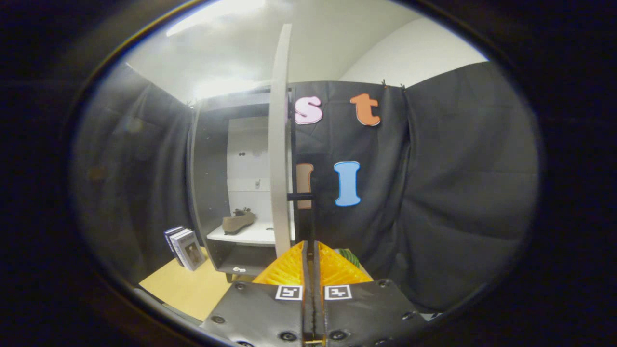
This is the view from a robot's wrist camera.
Tell me which of the spot at pixel (312, 94) and the spot at pixel (268, 194) sits nearer to the lens. Answer in a sentence. The spot at pixel (268, 194) is closest.
Tell me which of the spot at pixel (266, 157) and the spot at pixel (377, 234) sits nearer to the lens. Answer in a sentence. The spot at pixel (266, 157) is closest.
Tell me which of the spot at pixel (379, 117) and the spot at pixel (198, 180) sits nearer to the lens. Answer in a sentence. The spot at pixel (198, 180) is closest.
Estimate depth: the spot at pixel (319, 88). Tell me briefly. About 89.7 cm from the camera.
